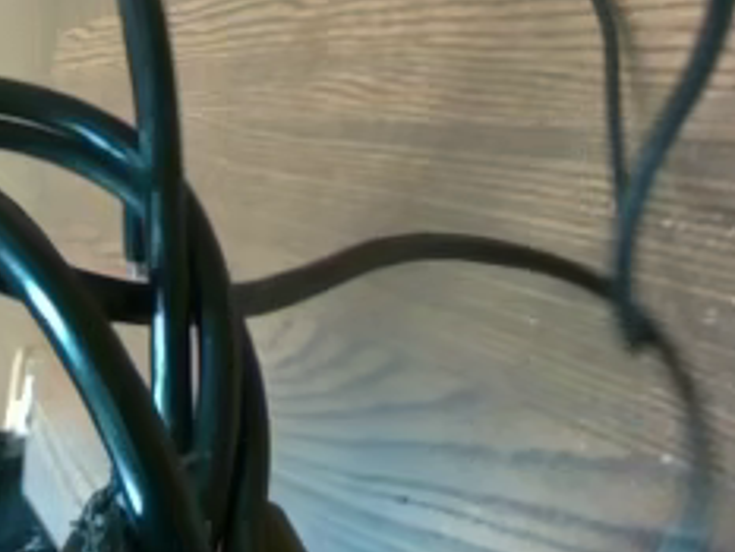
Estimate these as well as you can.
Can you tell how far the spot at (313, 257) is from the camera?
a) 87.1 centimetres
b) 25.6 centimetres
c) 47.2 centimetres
c) 47.2 centimetres

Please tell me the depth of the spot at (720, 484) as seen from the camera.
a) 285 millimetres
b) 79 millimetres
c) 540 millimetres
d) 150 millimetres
a) 285 millimetres

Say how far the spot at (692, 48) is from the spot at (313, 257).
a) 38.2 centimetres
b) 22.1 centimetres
b) 22.1 centimetres

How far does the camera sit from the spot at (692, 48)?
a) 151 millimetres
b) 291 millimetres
b) 291 millimetres

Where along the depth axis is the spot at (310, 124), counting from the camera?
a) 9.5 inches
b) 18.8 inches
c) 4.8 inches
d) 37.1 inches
b) 18.8 inches

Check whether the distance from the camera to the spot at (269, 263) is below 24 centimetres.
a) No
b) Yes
a) No

